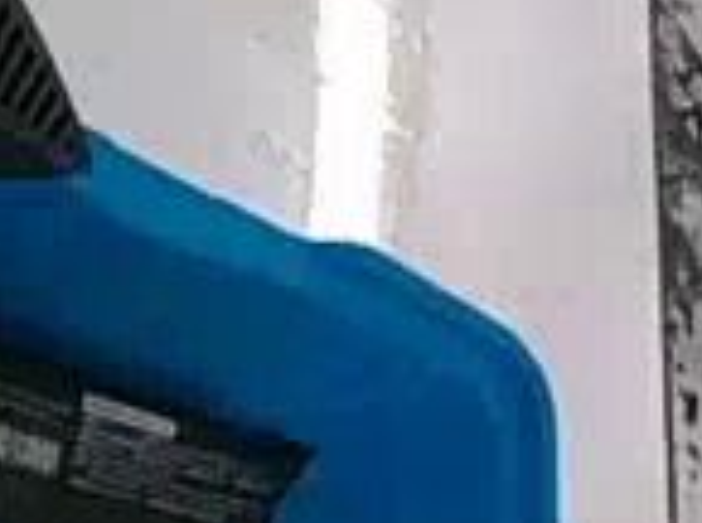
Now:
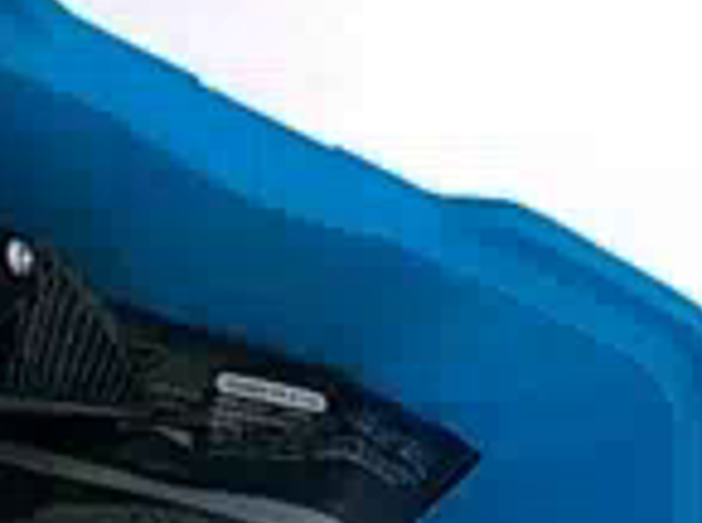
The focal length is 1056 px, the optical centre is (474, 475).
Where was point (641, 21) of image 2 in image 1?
[460, 99]
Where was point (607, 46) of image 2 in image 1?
[432, 118]
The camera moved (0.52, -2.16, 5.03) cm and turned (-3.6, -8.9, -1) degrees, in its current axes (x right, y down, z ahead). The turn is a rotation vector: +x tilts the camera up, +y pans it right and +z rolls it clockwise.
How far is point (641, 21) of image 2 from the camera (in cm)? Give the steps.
Same point in image 1: (460, 99)
Lens distortion: small
Without the rotation = (460, 99) rotated by (3.6, 8.9, 1) degrees = (634, 19)
Parallax in x = 634 − 641 = -7 px, too small to triangulate
Depth ≈ 33.3 cm
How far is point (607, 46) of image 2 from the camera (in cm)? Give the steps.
Same point in image 1: (432, 118)
Lens distortion: small
Without the rotation = (432, 118) rotated by (3.6, 8.9, 1) degrees = (605, 40)
Parallax in y = 40 − 46 = -6 px, too small to triangulate
Depth ≈ 32.0 cm
